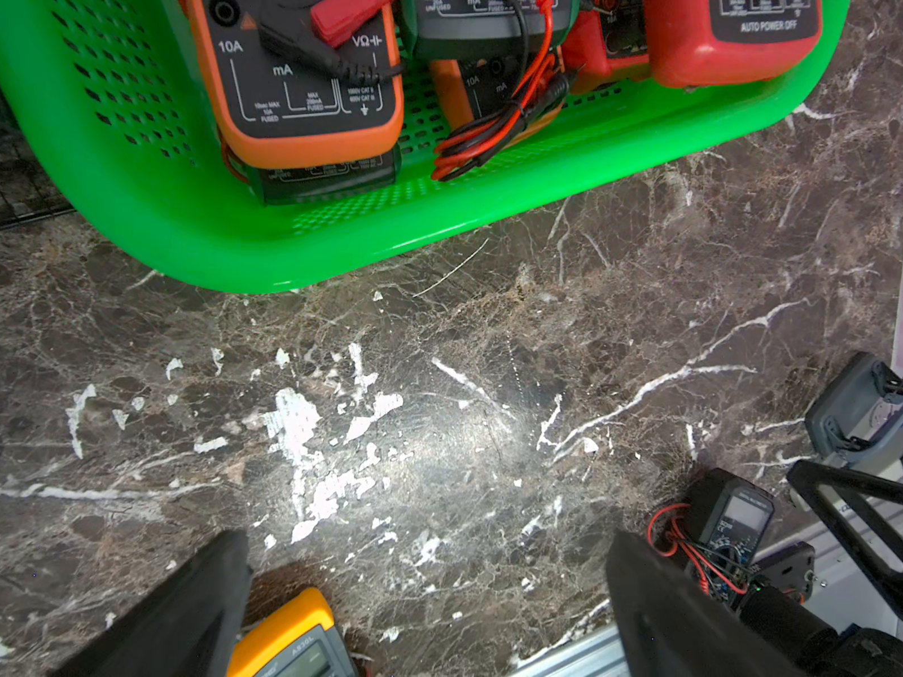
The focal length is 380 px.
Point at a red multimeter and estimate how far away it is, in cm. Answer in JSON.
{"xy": [712, 40], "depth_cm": 16.4}
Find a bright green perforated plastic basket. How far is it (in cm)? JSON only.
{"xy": [106, 100], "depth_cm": 14.1}
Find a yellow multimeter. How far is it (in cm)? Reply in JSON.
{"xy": [294, 645], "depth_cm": 23.9}
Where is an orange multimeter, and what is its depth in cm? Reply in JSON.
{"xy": [294, 118], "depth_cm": 14.7}
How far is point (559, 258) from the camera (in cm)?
28.5
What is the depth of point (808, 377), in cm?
38.9
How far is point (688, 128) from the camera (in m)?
0.182
